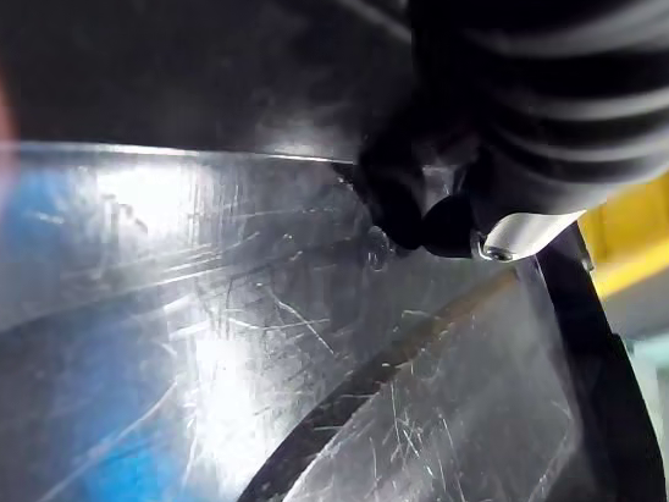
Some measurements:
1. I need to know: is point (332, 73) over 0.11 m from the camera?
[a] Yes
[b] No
[b] No
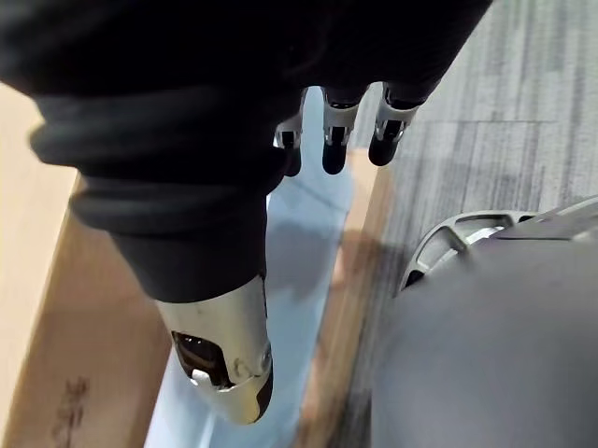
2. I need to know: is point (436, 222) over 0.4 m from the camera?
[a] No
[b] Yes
[b] Yes
